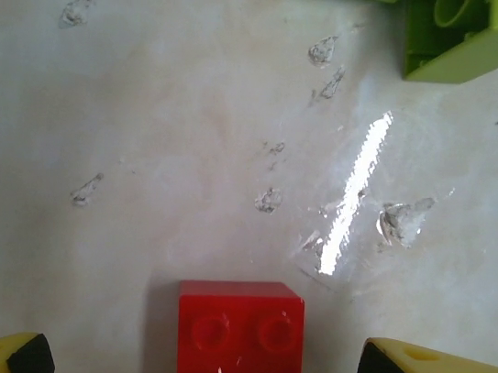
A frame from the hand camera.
L/R of the lime brick near (450,37) w.r.t. gripper = right
jaw tip to the red brick near (239,362) distance (cm) = 1.0
camera-to-lime brick near (450,37) distance (cm) = 9.7
tool-frame up/down offset to the lime brick near (450,37) (cm; count down as positive) = -7.5
